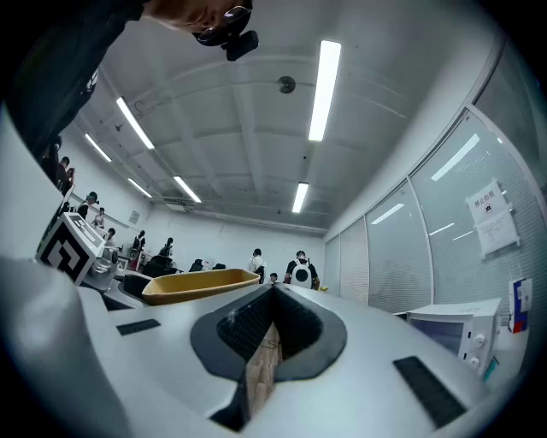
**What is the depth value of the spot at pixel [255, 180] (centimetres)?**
345.0 centimetres.

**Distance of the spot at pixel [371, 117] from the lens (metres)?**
1.479 metres.

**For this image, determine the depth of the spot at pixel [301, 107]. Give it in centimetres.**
173.0 centimetres.

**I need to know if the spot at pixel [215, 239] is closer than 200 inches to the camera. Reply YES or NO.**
YES.

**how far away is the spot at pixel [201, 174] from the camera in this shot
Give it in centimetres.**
349.5 centimetres.

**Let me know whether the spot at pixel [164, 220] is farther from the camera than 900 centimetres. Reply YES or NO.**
NO.

